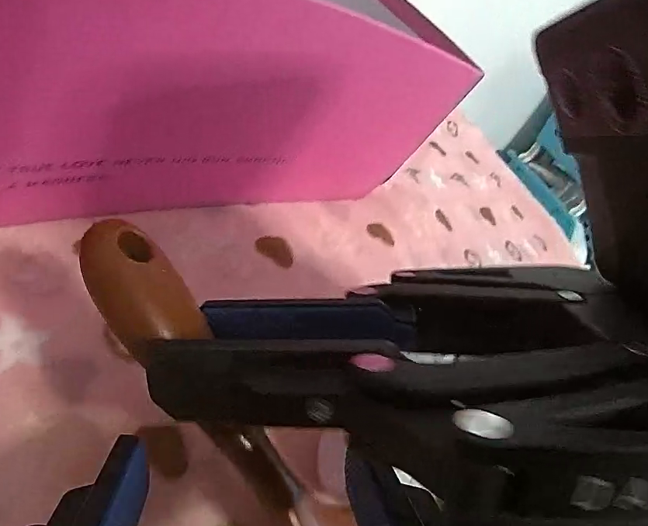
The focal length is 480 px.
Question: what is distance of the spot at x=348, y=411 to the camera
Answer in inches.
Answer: 3.4 in

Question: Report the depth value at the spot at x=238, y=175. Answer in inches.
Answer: 8.0 in

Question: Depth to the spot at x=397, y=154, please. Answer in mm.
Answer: 263 mm

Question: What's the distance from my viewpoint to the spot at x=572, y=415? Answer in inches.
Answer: 2.7 in

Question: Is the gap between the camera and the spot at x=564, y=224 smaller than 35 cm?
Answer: No

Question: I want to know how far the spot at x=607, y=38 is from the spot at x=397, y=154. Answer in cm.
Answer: 17.4 cm

